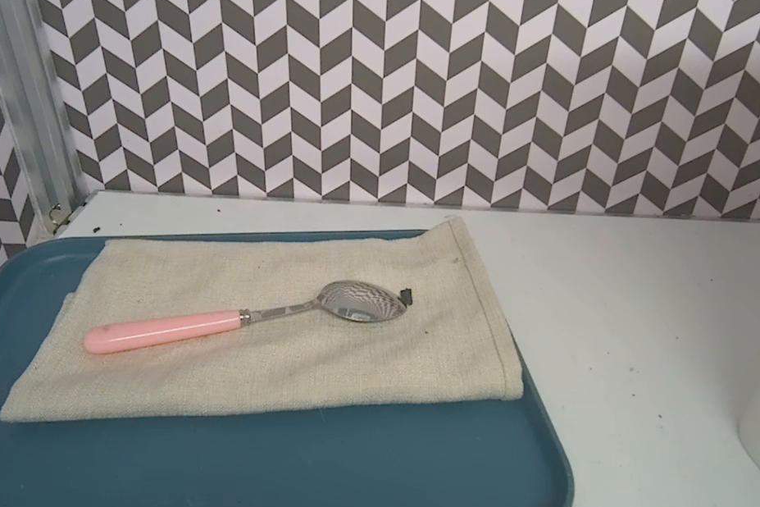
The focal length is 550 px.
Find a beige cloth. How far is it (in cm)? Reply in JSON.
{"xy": [313, 359], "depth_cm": 29.5}
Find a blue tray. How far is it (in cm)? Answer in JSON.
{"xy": [193, 496], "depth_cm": 24.5}
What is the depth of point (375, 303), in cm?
32.8
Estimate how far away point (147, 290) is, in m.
0.354
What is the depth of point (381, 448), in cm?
26.6
